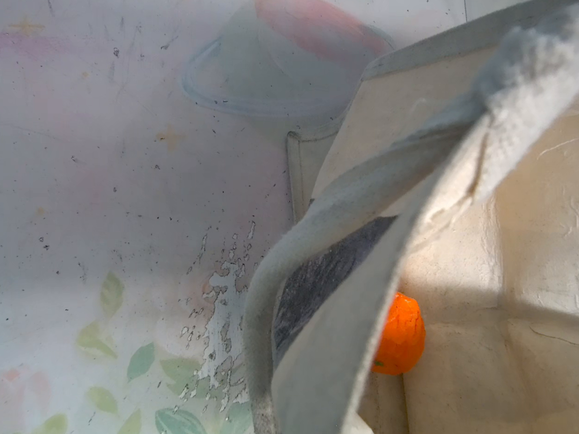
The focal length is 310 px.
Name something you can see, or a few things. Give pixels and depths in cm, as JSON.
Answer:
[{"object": "orange", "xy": [399, 340], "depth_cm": 23.7}]

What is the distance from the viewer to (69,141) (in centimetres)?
26.0

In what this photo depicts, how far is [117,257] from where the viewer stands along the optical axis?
0.818ft

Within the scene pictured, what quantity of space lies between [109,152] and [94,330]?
132mm

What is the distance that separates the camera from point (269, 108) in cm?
32.5

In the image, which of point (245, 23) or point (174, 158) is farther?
point (245, 23)

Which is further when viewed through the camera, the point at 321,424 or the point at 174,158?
the point at 174,158

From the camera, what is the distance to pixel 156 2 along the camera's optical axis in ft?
1.031

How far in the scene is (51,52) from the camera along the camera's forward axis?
27.3 cm

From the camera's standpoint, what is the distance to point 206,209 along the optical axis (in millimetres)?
280

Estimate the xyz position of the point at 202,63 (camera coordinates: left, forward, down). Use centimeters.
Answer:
(8.3, 31.4, -13.8)

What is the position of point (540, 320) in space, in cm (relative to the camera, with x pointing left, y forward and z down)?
(-22.6, 26.3, 8.7)

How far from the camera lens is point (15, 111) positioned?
0.832ft

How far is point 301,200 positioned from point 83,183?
183mm

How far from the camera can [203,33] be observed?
322 mm

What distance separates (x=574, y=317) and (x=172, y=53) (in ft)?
1.372

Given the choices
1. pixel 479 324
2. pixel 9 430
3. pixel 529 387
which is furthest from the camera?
pixel 479 324

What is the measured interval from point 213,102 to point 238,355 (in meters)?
0.218
